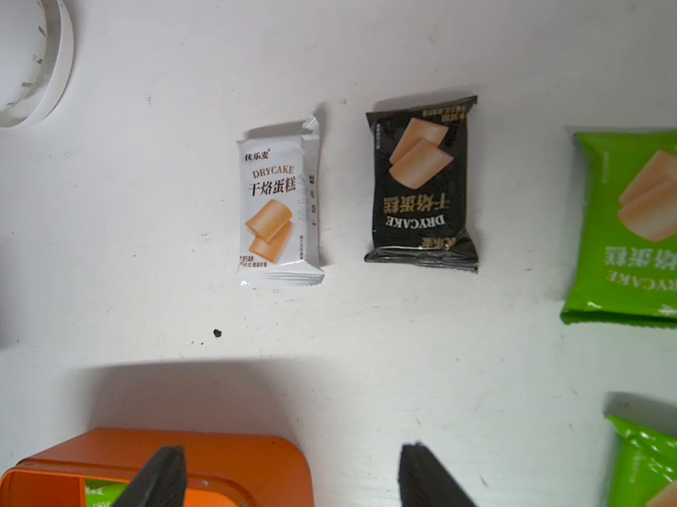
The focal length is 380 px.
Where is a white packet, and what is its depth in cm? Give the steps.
Pixel: (277, 258)
Edges: (241, 202), (316, 200)
Apparent size = √((316 - 241)² + (202 - 200)²) = 75 px
Actual size ≈ 4.5 cm
Distance = focal length · actual size / apparent size = 380 · 4.5 / 75 = 22.8 cm
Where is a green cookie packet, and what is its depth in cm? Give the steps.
Pixel: (653, 246)
Edges: (644, 324), (659, 133)
Apparent size = √((659 - 644)² + (324 - 133)²) = 192 px
Actual size ≈ 7.3 cm
Distance = focal length · actual size / apparent size = 380 · 7.3 / 192 = 14.4 cm
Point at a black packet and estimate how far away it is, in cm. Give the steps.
Pixel: (421, 234)
Edges: (374, 184), (465, 183)
Apparent size = √((465 - 374)² + (184 - 183)²) = 91 px
Actual size ≈ 4.2 cm
Distance = focal length · actual size / apparent size = 380 · 4.2 / 91 = 17.5 cm
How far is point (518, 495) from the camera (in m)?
0.175
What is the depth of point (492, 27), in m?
0.193
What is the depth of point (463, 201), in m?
0.179
